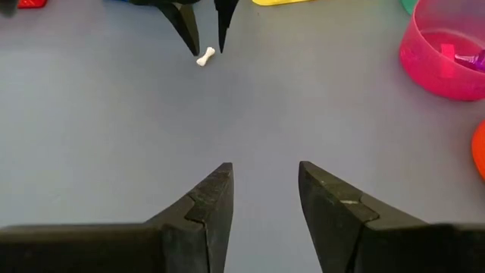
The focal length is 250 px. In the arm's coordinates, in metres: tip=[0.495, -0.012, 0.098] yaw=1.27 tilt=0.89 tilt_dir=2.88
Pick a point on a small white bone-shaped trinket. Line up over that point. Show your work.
Small white bone-shaped trinket: pixel (211, 51)
Going straight down, the gripper lands at: (260, 221)
Error right in the picture ≈ -0.049 m
Error up in the picture ≈ 0.174 m
Picture right, in the arm's axes = (cos(yaw), sin(yaw)) = (cos(1.27), sin(1.27)) = (0.296, 0.955)
Picture up, in the arm's axes = (-sin(yaw), cos(yaw)) = (-0.955, 0.296)
Move = error right · picture right + error up · picture up = -0.049 · (0.296, 0.955) + 0.174 · (-0.955, 0.296) = (-0.181, 0.005) m
New position = tip + move = (0.495, -0.012) + (-0.181, 0.005) = (0.314, -0.007) m
Distance to move = √((-0.181)² + 0.005²) = 0.181 m
Lined up before moving (within 0.02 m)? 0.181 ≥ 0.02, so no
